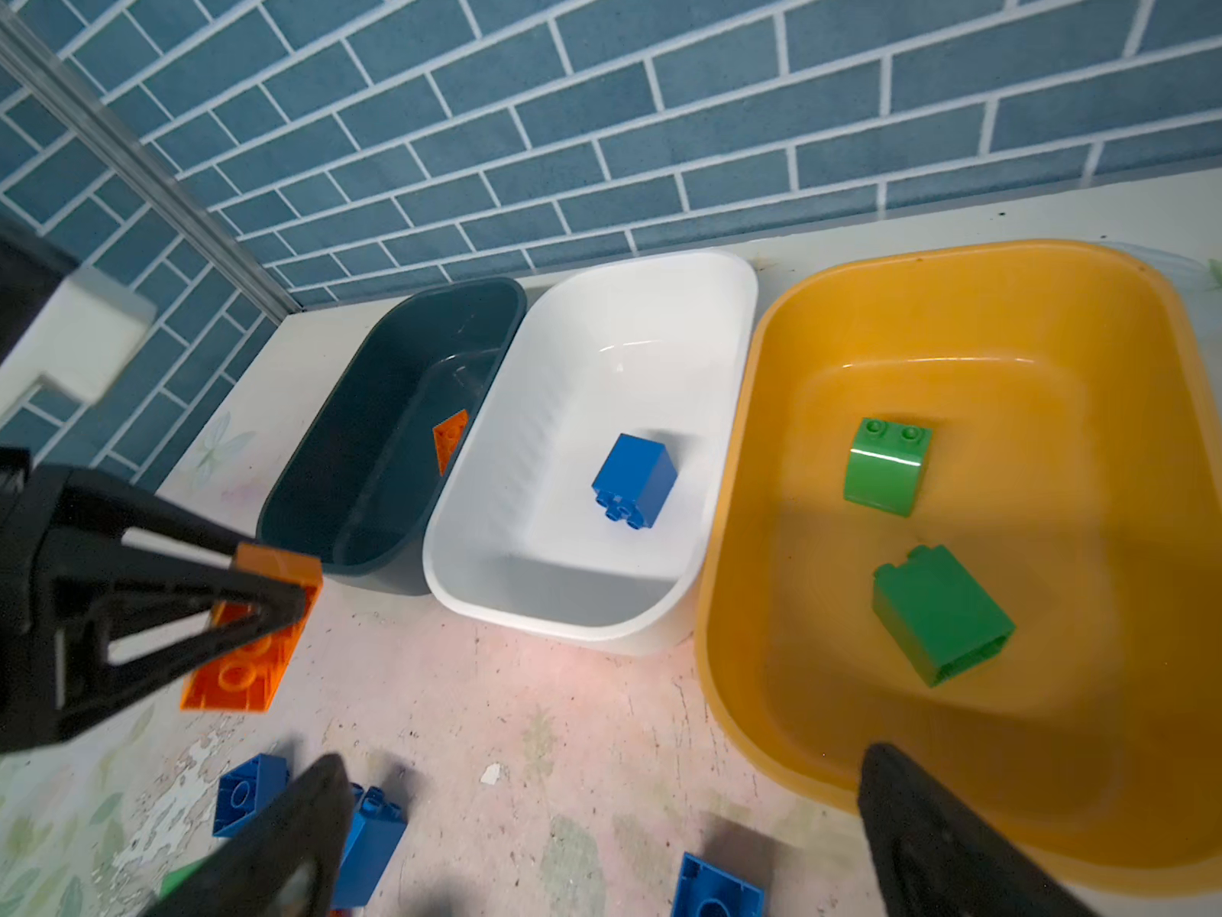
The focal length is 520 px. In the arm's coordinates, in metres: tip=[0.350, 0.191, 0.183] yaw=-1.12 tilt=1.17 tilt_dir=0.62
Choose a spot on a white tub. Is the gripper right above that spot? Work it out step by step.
White tub: at (629, 348)
Spot straight below the gripper: (748, 851)
Gap right in the picture ≈ -0.029 m
Gap up in the picture ≈ 0.302 m
Picture right, in the arm's axes = (cos(yaw), sin(yaw)) = (cos(-1.12), sin(-1.12)) = (0.436, -0.900)
Picture up, in the arm's axes = (-sin(yaw), cos(yaw)) = (0.900, 0.436)
Move = gap right · picture right + gap up · picture up = -0.029 · (0.436, -0.900) + 0.302 · (0.900, 0.436) = (0.259, 0.158) m
Goal = tip + move = (0.350, 0.191) + (0.259, 0.158) = (0.609, 0.349) m
Length of the move = √(0.259² + 0.158²) = 0.303 m
Lined up (within 0.02 m)? 0.303 ≥ 0.02, so no
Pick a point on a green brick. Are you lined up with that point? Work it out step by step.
Green brick: at (945, 622)
Spot straight below the gripper: (748, 851)
Gap right in the picture ≈ 0.096 m
Gap up in the picture ≈ 0.063 m
Picture right, in the arm's axes = (cos(yaw), sin(yaw)) = (cos(-1.12), sin(-1.12)) = (0.436, -0.900)
Picture up, in the arm's axes = (-sin(yaw), cos(yaw)) = (0.900, 0.436)
Move = gap right · picture right + gap up · picture up = 0.096 · (0.436, -0.900) + 0.063 · (0.900, 0.436) = (0.099, -0.059) m
Goal = tip + move = (0.350, 0.191) + (0.099, -0.059) = (0.449, 0.132) m
Length of the move = √(0.099² + (-0.059)²) = 0.115 m
Lined up (within 0.02 m)? 0.115 ≥ 0.02, so no
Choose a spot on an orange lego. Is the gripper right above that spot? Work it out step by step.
Orange lego: at (237, 682)
Spot straight below the gripper: (748, 851)
Gap right in the picture ≈ -0.152 m
Gap up in the picture ≈ 0.045 m
Picture right, in the arm's axes = (cos(yaw), sin(yaw)) = (cos(-1.12), sin(-1.12)) = (0.436, -0.900)
Picture up, in the arm's axes = (-sin(yaw), cos(yaw)) = (0.900, 0.436)
Move = gap right · picture right + gap up · picture up = -0.152 · (0.436, -0.900) + 0.045 · (0.900, 0.436) = (-0.026, 0.156) m
Goal = tip + move = (0.350, 0.191) + (-0.026, 0.156) = (0.324, 0.347) m
Length of the move = √((-0.026)² + 0.156²) = 0.158 m
Lined up (within 0.02 m)? 0.158 ≥ 0.02, so no
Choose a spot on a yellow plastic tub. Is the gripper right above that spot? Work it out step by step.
Yellow plastic tub: at (1123, 740)
Spot straight below the gripper: (748, 851)
Gap right in the picture ≈ 0.145 m
Gap up in the picture ≈ 0.026 m
Picture right, in the arm's axes = (cos(yaw), sin(yaw)) = (cos(-1.12), sin(-1.12)) = (0.436, -0.900)
Picture up, in the arm's axes = (-sin(yaw), cos(yaw)) = (0.900, 0.436)
Move = gap right · picture right + gap up · picture up = 0.145 · (0.436, -0.900) + 0.026 · (0.900, 0.436) = (0.087, -0.119) m
Goal = tip + move = (0.350, 0.191) + (0.087, -0.119) = (0.437, 0.072) m
Length of the move = √(0.087² + (-0.119)²) = 0.147 m
Lined up (within 0.02 m)? 0.147 ≥ 0.02, so no
